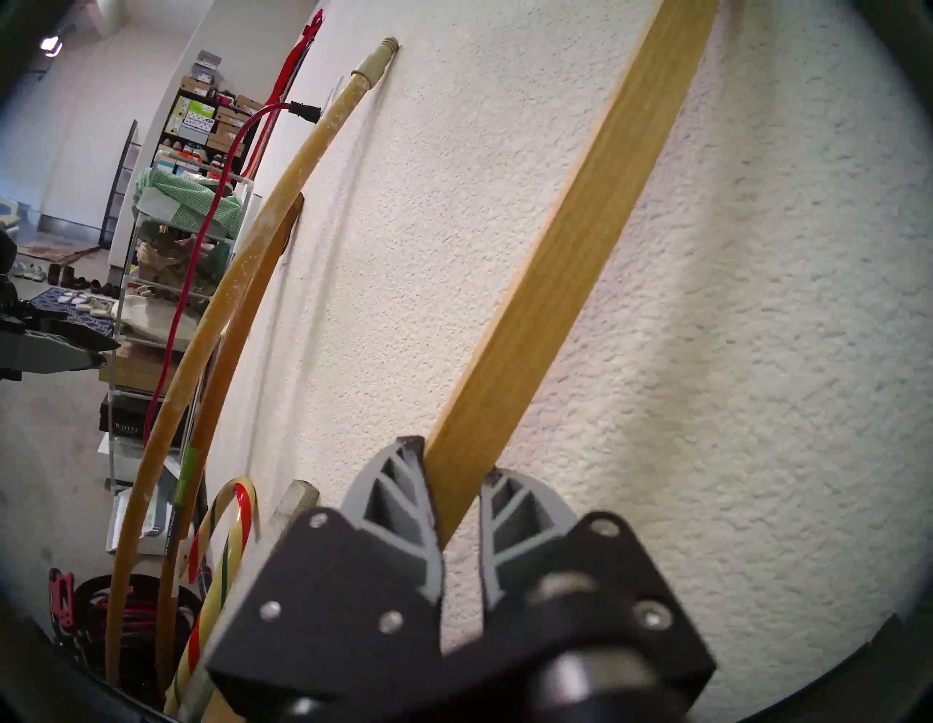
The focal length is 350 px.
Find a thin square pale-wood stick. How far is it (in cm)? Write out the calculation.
Location: (581, 252)
Edge pixels: (531, 248), (595, 282)
Span in the image = √((595 − 531)² + (282 − 248)²) = 72 px
Actual span ≈ 2.1 cm
Depth = focal length × actual span / span in the image = 350 × 2.1 / 72 = 10.2 cm
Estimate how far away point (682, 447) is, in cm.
10.3
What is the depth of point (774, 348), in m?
0.089
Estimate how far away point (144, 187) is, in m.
0.759
